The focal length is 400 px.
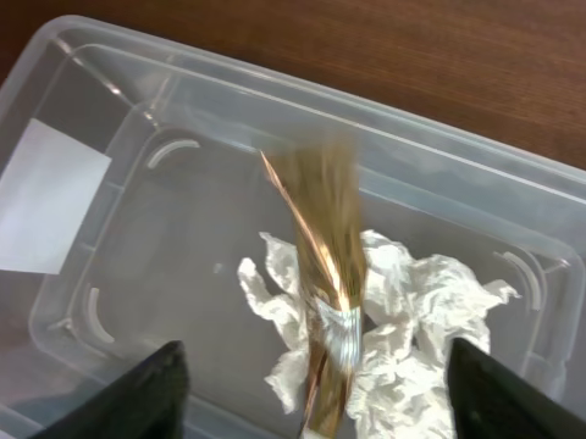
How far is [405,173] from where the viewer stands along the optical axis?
22.6 centimetres

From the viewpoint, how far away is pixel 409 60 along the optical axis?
0.928 feet

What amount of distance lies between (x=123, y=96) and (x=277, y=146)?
10.4 centimetres

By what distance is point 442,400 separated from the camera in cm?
21.8

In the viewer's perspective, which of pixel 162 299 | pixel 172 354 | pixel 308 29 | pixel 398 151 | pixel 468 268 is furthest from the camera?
pixel 308 29

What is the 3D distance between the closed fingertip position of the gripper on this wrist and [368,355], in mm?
135

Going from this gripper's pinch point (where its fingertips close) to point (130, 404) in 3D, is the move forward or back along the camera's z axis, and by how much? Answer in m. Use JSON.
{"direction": "back", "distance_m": 0.025}

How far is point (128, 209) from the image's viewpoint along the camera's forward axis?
11.38 inches

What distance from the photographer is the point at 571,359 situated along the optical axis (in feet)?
0.72

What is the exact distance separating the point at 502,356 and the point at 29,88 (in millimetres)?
299

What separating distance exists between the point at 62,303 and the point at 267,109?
0.19 metres

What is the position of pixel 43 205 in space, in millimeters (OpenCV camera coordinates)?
(-142, -8, 236)

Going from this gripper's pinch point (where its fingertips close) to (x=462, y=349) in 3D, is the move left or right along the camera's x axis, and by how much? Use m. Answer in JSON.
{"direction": "right", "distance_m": 0.031}

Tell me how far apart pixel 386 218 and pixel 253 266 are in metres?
0.09

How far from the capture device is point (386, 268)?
236 mm

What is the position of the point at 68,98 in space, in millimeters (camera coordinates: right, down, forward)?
(-124, -67, 227)

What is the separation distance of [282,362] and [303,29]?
0.785ft

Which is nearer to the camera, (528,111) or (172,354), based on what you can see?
(172,354)

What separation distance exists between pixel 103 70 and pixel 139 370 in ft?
0.68

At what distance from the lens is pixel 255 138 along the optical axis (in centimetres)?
27.4

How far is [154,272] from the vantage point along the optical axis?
10.90 inches

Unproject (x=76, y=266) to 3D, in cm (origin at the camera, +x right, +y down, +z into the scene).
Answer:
(-14.6, 3.2, 27.7)

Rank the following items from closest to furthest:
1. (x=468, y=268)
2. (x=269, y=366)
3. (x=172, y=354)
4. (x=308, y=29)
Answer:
(x=172, y=354), (x=468, y=268), (x=269, y=366), (x=308, y=29)

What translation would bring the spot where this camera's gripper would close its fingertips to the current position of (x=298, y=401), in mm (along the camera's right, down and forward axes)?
(-2, 77, 145)

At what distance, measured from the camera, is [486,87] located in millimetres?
270

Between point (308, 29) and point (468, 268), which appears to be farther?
point (308, 29)

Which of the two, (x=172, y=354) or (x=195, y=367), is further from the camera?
(x=195, y=367)
